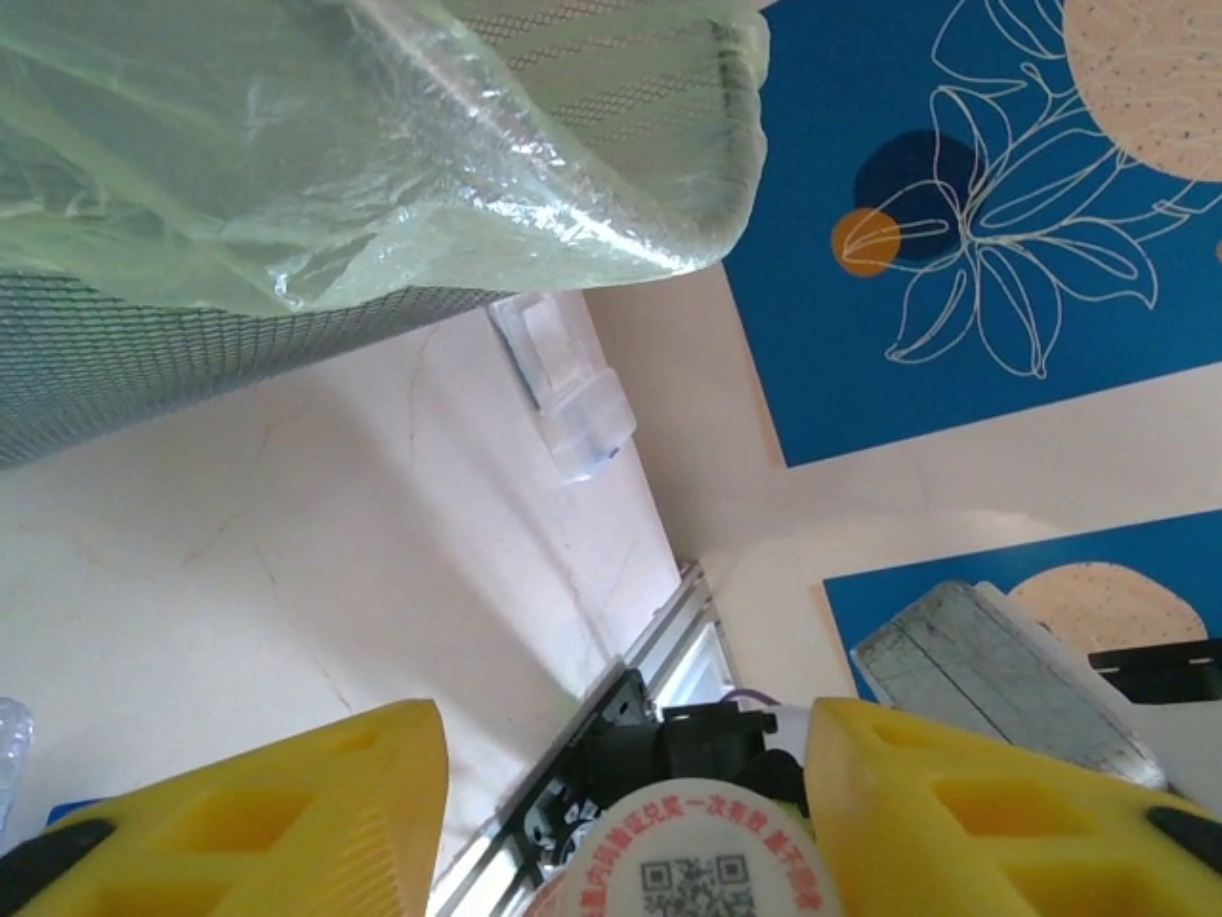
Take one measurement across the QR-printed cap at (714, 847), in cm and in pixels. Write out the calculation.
Actual size ≈ 2.5 cm
Opposite edges: (579, 847), (816, 847)
Size in pixels = 816 - 579 = 237 px
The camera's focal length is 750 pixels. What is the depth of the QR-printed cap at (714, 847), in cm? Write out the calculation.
Distance = focal length × actual size / size in pixels = 750 × 2.5 / 237 = 7.9 cm
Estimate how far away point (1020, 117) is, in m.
0.616
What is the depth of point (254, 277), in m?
0.093
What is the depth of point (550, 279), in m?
0.125
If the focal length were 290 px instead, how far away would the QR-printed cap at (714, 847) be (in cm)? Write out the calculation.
Distance = focal length × actual size / size in pixels = 290 × 2.5 / 237 = 3.1 cm
